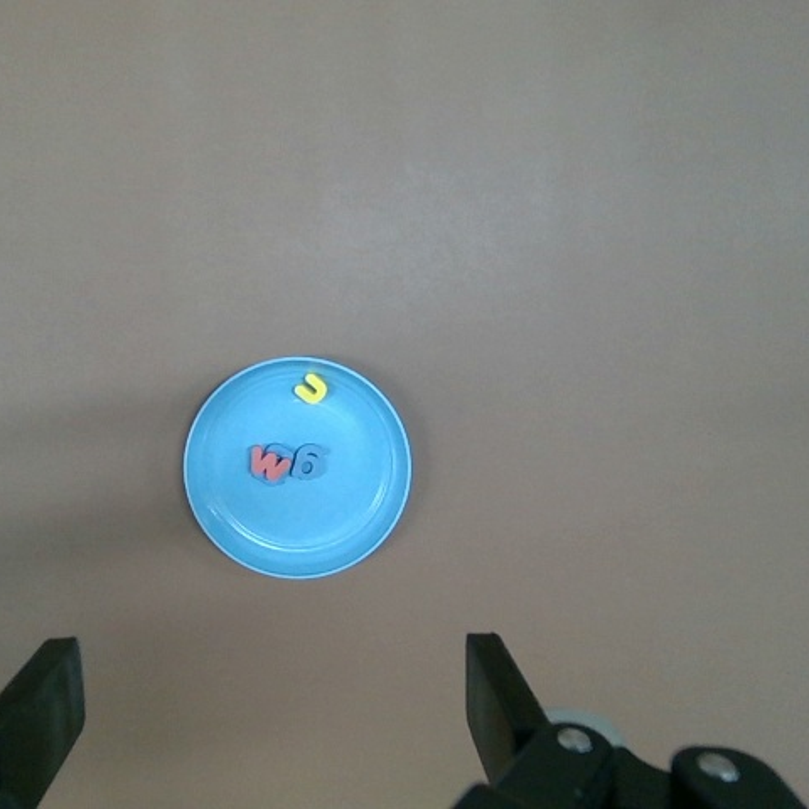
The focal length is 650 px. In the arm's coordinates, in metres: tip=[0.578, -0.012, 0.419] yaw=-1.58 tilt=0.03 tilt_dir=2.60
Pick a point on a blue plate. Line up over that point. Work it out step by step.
Blue plate: pixel (294, 481)
Where the gripper would land: (308, 409)
Error right in the image: about -0.014 m
Error up in the image: about -0.065 m
Image right, in the arm's axes = (cos(yaw), sin(yaw)) = (cos(-1.58), sin(-1.58)) = (-0.009, -1.000)
Image up, in the arm's axes = (-sin(yaw), cos(yaw)) = (1.000, -0.009)
Move = error right * image right + error up * image up = -0.014 * (-0.009, -1.000) + (-0.065) * (1.000, -0.009) = (-0.065, 0.015) m
New position = tip + move = (0.578, -0.012) + (-0.065, 0.015) = (0.513, 0.003) m
Distance to move = sqrt((-0.065)^2 + 0.015^2) = 0.067 m
Already lined up (within 0.02 m)? 0.067 >= 0.02, so no
